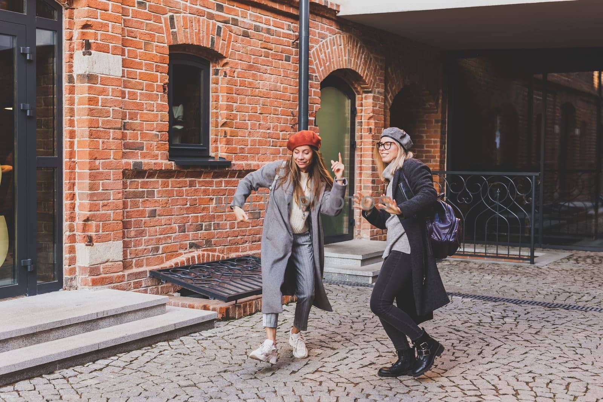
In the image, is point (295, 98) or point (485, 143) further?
point (485, 143)

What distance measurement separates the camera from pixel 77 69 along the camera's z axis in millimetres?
5871

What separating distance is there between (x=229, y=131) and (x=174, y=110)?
699 mm

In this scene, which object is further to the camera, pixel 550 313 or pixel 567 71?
pixel 567 71

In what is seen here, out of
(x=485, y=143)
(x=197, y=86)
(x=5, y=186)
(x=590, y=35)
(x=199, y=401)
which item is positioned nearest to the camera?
(x=199, y=401)

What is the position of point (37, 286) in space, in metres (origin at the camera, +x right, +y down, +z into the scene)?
(-2.25, 0.73, 5.77)

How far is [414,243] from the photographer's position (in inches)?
169

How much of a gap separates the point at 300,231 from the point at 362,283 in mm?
3479

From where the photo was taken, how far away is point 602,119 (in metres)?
11.1

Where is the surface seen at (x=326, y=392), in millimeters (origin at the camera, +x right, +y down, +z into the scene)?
(157, 1177, 4184)

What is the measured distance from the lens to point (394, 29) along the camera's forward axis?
991cm

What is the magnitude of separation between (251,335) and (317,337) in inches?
21.2

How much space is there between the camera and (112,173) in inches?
240

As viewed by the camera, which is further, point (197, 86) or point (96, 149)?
point (197, 86)

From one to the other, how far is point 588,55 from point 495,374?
8.08 m

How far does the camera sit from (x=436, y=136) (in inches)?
462

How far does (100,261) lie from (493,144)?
7.81 metres

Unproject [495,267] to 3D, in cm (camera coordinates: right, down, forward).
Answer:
(265, 91, 928)

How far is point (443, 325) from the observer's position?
5.95 meters

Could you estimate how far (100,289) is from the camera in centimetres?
598

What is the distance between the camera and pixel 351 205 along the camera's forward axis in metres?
9.98

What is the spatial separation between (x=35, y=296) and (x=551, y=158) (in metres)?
8.66

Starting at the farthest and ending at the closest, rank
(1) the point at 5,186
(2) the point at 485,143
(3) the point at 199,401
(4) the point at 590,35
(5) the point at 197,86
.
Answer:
1. (2) the point at 485,143
2. (4) the point at 590,35
3. (5) the point at 197,86
4. (1) the point at 5,186
5. (3) the point at 199,401
